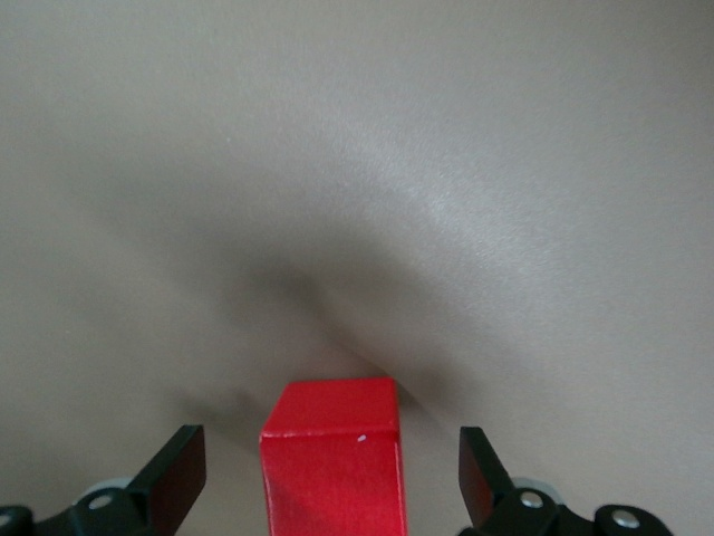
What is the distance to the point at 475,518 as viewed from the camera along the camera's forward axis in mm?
128

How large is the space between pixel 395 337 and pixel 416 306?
0.017m

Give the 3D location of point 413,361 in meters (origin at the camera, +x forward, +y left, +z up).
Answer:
(0.192, -0.023, -0.039)

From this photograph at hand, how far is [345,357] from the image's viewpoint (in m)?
0.193

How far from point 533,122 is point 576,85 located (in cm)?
2.2

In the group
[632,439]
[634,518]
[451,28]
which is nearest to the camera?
[634,518]

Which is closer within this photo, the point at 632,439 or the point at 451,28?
the point at 451,28

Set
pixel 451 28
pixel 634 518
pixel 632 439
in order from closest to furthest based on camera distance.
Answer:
pixel 634 518 → pixel 451 28 → pixel 632 439

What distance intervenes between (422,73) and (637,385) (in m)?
0.164

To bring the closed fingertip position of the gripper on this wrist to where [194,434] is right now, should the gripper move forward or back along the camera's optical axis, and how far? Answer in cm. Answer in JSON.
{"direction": "back", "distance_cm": 2.1}

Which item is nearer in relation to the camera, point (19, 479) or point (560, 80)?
point (560, 80)

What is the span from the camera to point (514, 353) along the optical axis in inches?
7.47

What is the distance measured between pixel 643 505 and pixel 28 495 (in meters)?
0.289

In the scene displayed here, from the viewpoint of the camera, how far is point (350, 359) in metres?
0.193

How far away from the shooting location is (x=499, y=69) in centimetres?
17.4

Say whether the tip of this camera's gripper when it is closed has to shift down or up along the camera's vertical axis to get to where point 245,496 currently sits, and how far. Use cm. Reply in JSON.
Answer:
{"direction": "down", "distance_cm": 4.3}

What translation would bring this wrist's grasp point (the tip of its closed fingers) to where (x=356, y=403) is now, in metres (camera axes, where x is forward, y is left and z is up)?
(0.004, -0.009, 0.011)

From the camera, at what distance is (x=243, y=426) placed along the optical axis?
198 millimetres

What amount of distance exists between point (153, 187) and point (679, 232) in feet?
0.738

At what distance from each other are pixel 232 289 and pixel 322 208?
0.054m

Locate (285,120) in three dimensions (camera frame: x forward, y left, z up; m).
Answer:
(0.180, 0.031, 0.064)

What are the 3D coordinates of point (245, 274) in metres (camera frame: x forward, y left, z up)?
(0.189, 0.050, -0.001)

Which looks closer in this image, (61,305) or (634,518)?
(634,518)

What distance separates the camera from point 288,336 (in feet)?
0.630

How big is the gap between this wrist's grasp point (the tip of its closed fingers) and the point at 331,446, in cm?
1.5

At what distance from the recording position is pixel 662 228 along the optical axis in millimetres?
180

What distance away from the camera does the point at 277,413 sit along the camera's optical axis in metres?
0.165
